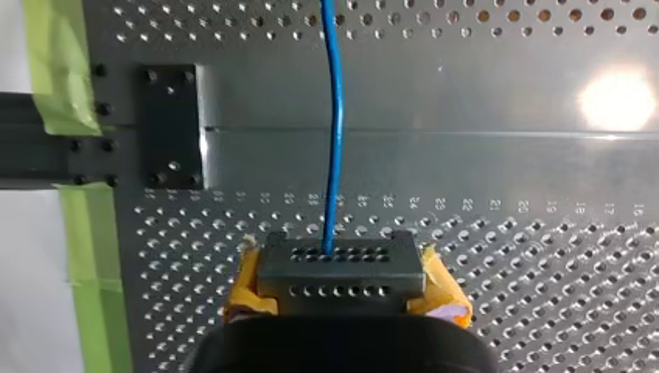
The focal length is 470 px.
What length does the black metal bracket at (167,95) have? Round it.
10 cm

